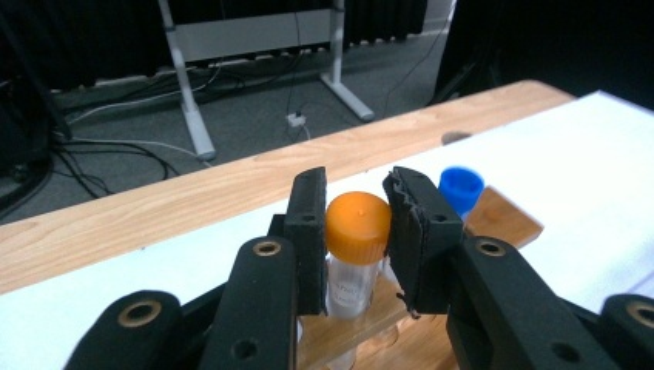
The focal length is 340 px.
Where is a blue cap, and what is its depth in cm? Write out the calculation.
Location: (461, 182)
Edge pixels: (444, 170), (476, 202)
Size in pixels = √((476 - 444)² + (202 - 170)²) = 45 px
Actual size ≈ 1.7 cm
Depth = focal length × actual size / size in pixels = 340 × 1.7 / 45 = 12.8 cm
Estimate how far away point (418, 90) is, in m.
1.82
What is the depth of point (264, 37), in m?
1.52
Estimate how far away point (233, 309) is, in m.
0.06
